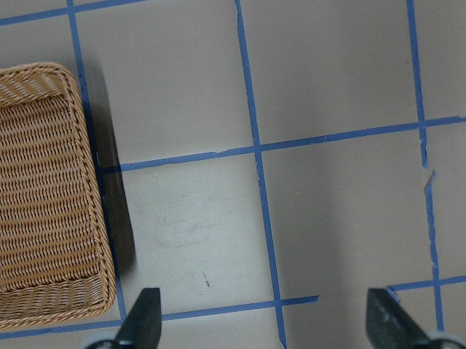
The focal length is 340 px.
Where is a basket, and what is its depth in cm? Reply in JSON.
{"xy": [57, 274], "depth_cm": 50.5}
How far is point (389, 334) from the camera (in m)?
0.123
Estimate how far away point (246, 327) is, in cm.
52.0
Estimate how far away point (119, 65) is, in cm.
49.1
